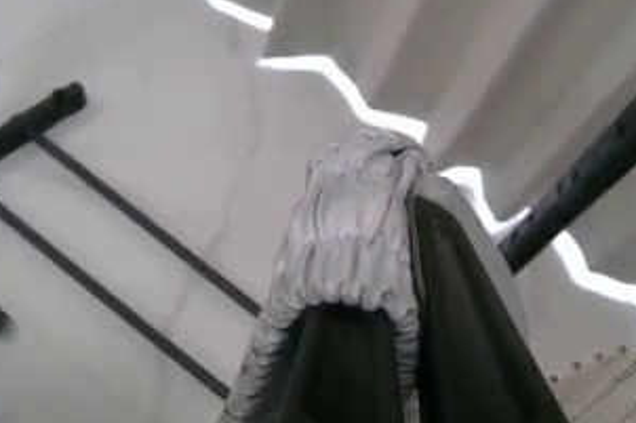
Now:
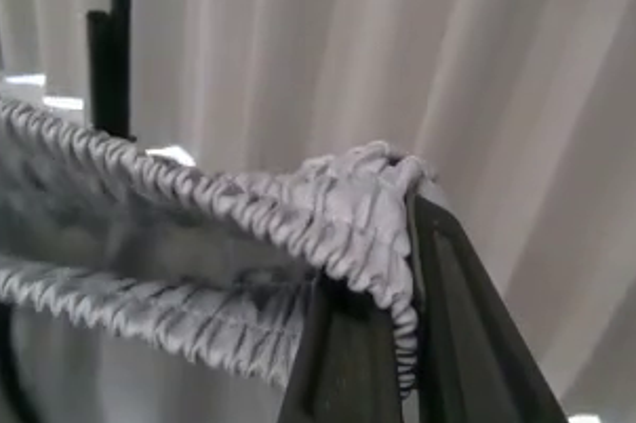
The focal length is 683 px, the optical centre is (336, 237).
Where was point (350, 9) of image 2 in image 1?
out of view
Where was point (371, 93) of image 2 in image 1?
out of view
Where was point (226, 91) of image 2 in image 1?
out of view
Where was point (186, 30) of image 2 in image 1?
out of view
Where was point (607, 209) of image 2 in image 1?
out of view
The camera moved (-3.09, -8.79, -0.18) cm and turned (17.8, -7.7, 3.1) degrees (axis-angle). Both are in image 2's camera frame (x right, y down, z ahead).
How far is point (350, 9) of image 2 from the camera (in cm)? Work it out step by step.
In image 1: out of view, so can't triangulate
Depth by eye ~ 127.7 cm
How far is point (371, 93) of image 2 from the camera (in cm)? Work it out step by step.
In image 1: out of view, so can't triangulate
Depth by eye ~ 132.8 cm
